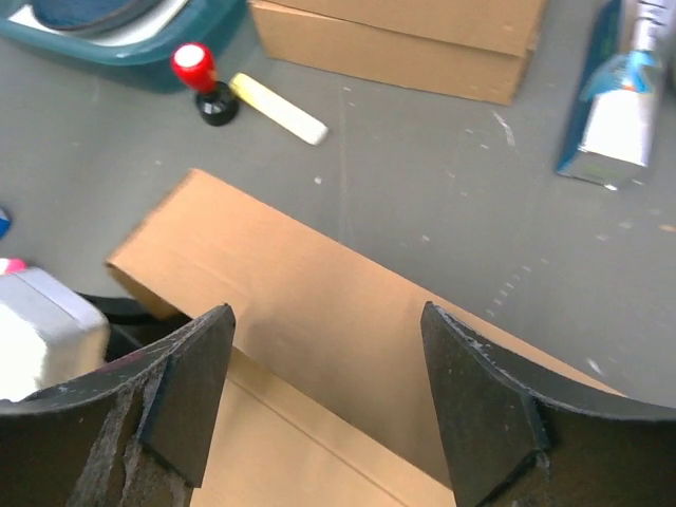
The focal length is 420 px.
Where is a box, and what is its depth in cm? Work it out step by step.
Position in the image: (297, 36)
Edge pixels: (258, 33), (521, 74)
Span in the image = √((521 − 258)² + (74 − 33)²) = 266 px
True span ≈ 25.6 cm
Depth = focal length × true span ÷ span in the image = 420 × 25.6 ÷ 266 = 40.4 cm
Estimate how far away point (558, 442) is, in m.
0.061
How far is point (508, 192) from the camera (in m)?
0.360
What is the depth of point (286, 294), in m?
0.165
